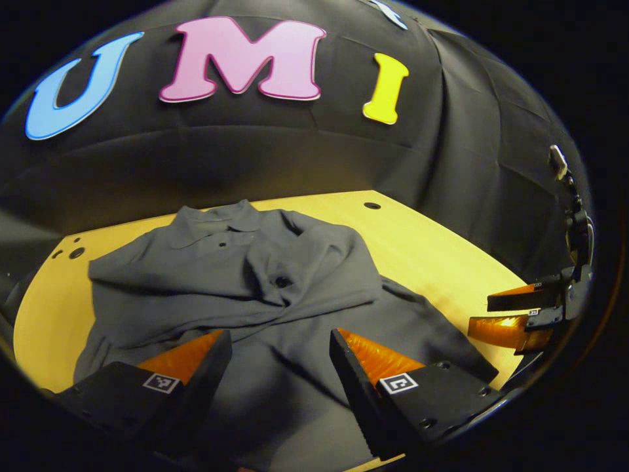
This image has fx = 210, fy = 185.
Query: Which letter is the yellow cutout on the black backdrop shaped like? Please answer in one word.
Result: I
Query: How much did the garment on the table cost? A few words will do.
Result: Can't tell from a photo.
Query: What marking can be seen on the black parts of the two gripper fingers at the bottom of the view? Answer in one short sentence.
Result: Each has a small square black-and-white tag on it.
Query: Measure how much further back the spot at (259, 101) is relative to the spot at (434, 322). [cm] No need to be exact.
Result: 13 cm
